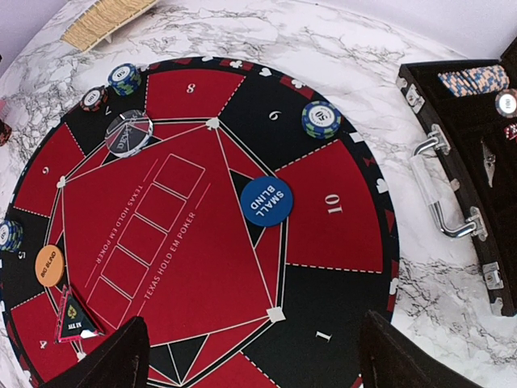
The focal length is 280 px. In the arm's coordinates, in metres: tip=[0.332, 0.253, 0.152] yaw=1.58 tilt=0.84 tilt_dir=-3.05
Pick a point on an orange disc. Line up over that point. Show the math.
Orange disc: at (49, 268)
Where the gripper would land: (268, 314)
Error right in the image ≈ -0.243 m
Error up in the image ≈ 0.029 m
Image right, in the arm's axes = (cos(yaw), sin(yaw)) = (cos(1.58), sin(1.58)) = (-0.009, 1.000)
Image up, in the arm's axes = (-sin(yaw), cos(yaw)) = (-1.000, -0.009)
Move = error right × image right + error up × image up = -0.243 × (-0.009, 1.000) + 0.029 × (-1.000, -0.009) = (-0.027, -0.243) m
New position = tip + move = (0.332, 0.253) + (-0.027, -0.243) = (0.305, 0.010) m
Distance to move = √((-0.027)² + (-0.243)²) = 0.244 m
Lined up before the move (within 0.02 m)? 0.244 ≥ 0.02, so no
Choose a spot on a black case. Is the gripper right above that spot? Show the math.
Black case: at (455, 123)
Where the gripper would land: (268, 314)
Error right in the image ≈ 0.219 m
Error up in the image ≈ 0.176 m
Image right, in the arm's axes = (cos(yaw), sin(yaw)) = (cos(1.58), sin(1.58)) = (-0.009, 1.000)
Image up, in the arm's axes = (-sin(yaw), cos(yaw)) = (-1.000, -0.009)
Move = error right × image right + error up × image up = 0.219 × (-0.009, 1.000) + 0.176 × (-1.000, -0.009) = (-0.178, 0.217) m
New position = tip + move = (0.332, 0.253) + (-0.178, 0.217) = (0.154, 0.470) m
Distance to move = √((-0.178)² + 0.217²) = 0.281 m
Lined up (within 0.02 m)? 0.281 ≥ 0.02, so no
